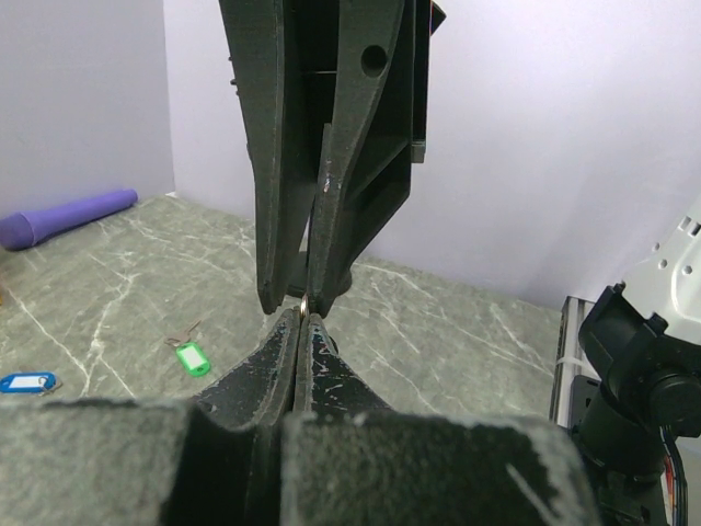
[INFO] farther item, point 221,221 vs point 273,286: Point 221,221
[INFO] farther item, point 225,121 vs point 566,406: Point 225,121
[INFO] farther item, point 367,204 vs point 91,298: Point 91,298
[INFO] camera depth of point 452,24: 60 centimeters
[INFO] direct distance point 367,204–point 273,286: 6 centimeters
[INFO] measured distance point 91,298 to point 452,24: 56 centimeters
